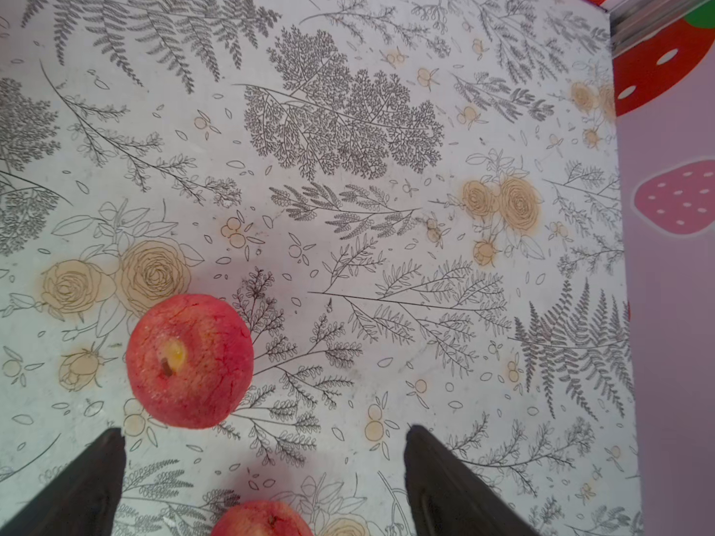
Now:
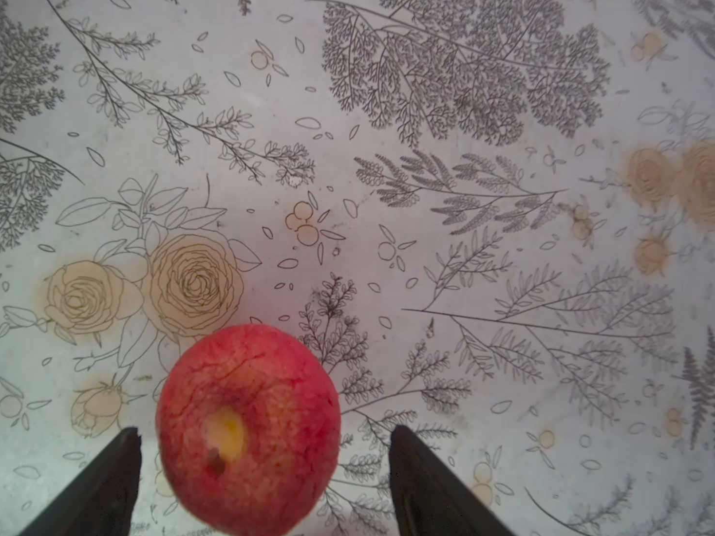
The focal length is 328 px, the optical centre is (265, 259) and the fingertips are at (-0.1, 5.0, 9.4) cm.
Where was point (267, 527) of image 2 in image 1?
[200, 409]
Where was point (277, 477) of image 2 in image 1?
[205, 374]
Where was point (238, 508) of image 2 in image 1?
[180, 395]
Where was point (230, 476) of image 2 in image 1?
[175, 377]
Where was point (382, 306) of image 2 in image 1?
[293, 290]
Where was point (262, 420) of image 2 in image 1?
[196, 341]
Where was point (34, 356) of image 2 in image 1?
[31, 330]
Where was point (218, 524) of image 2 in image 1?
[168, 410]
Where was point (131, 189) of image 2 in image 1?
[108, 209]
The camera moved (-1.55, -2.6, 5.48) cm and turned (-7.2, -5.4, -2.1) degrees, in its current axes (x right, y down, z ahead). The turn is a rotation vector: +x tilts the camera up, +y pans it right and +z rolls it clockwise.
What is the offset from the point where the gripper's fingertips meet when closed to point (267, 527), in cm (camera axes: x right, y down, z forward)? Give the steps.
Match in image 1: (200, 409)
Lens distortion: small
With the camera's turn undone = (200, 409) rotated by (7.2, 5.4, 2.1) degrees = (230, 358)
Parallax in y = 358 - 527 = -169 px
Pixels from centre = 358 - 259 = 99 px
Depth = (focal length * move down - pixels from centre * move ahead) / parallax = (328 * (-2.6) - 99 * 5.48) / (-169) = (-852.8 - 542.52) / (-169) = -1395.32 / (-169) = 8.3 cm
Right of the camera: about 0.1 cm
Down from the camera: about 6.4 cm
Offset = (right, down, depth) - fingertips = (0.1, 6.4, 8.3) - (-0.1, 5.0, 9.4) = (0.2, 1.4, -1.1) cm
Between the fingers? yes
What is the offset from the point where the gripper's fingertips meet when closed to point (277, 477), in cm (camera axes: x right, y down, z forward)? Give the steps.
Match in image 1: (205, 374)
Lens distortion: small
With the camera's turn undone = (205, 374) rotated by (7.2, 5.4, 2.1) degrees = (235, 327)
Parallax in y = 327 - 477 = -150 px
Pixels from centre = 327 - 259 = 68 px
Depth = (focal length * move down - pixels from centre * move ahead) / parallax = (328 * (-2.6) - 68 * 5.48) / (-150) = (-852.8 - 372.64) / (-150) = -1225.44 / (-150) = 8.2 cm
Right of the camera: about 0.3 cm
Down from the camera: about 5.1 cm
Offset = (right, down, depth) - fingertips = (0.3, 5.1, 8.2) - (-0.1, 5.0, 9.4) = (0.4, 0.1, -1.2) cm
Between the fingers? yes
